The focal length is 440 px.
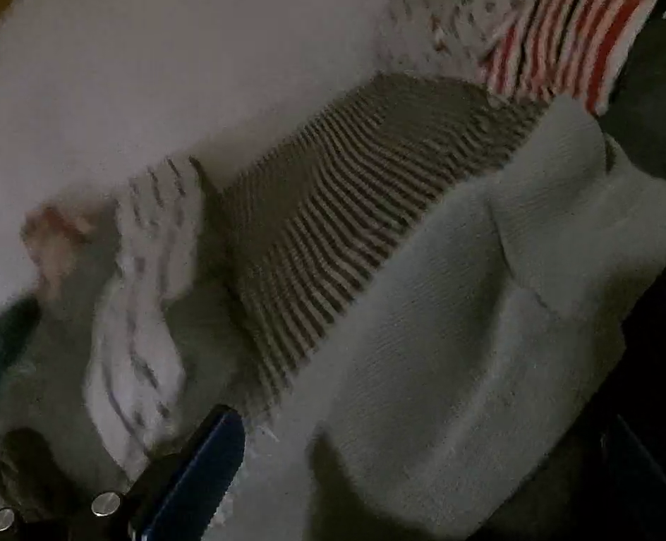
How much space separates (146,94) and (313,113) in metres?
0.430

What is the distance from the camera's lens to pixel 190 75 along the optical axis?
0.945 metres

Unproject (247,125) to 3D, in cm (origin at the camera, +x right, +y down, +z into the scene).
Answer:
(-22.2, -35.6, 103.6)

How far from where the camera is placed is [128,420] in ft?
1.533

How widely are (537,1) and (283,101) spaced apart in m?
0.715

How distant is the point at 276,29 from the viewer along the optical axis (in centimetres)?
95.0

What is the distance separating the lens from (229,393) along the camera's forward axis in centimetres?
48.2

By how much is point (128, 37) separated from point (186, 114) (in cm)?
26.0

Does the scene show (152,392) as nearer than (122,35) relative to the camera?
Yes

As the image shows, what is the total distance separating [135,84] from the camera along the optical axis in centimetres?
91.4

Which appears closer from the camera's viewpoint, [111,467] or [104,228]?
[111,467]

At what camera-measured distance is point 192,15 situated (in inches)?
34.63

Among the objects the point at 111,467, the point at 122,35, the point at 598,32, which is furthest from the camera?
the point at 122,35

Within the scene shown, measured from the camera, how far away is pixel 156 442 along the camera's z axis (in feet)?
1.532

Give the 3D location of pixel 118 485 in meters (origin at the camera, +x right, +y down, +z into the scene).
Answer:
(-0.290, 0.261, 0.463)

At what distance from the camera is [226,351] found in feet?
1.588

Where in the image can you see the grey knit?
(466, 373)

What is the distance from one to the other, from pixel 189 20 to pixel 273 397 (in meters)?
0.890
